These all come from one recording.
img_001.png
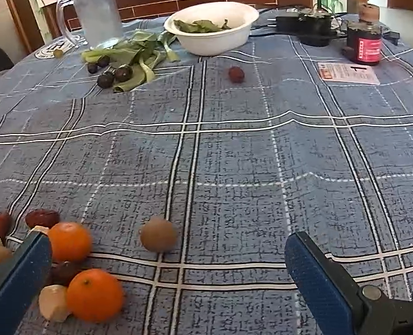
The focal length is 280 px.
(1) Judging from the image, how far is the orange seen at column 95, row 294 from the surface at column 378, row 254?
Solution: That's roughly 178 millimetres.
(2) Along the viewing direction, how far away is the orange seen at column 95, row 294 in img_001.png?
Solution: Estimated at 133 millimetres.
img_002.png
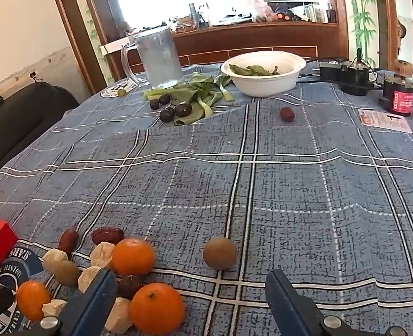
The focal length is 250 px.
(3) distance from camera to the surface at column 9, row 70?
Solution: Looks like 1062 millimetres.
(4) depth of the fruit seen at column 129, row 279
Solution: Close to 147 millimetres.
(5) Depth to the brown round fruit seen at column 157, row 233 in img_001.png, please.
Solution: 170 millimetres from the camera.
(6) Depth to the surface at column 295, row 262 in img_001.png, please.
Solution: Looks like 103 millimetres.
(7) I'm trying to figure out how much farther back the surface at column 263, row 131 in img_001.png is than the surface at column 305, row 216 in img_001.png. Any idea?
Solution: 74 millimetres.
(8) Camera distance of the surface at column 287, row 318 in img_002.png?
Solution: That's 75 millimetres.
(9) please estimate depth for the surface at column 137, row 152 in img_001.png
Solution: About 255 millimetres.
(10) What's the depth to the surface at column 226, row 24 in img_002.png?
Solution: I'd estimate 1001 millimetres.
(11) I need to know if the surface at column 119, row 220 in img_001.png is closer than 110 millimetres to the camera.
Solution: No
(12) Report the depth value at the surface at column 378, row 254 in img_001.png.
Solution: 156 millimetres from the camera.
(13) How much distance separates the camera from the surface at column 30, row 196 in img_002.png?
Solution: Close to 307 millimetres.
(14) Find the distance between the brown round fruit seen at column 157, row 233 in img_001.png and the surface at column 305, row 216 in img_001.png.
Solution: The distance is about 103 millimetres.
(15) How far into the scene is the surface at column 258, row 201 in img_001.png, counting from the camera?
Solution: 205 millimetres.
